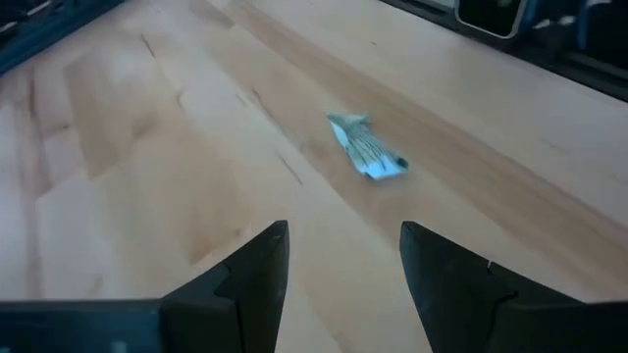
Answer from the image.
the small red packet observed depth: No small red packet in this image
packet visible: Yes
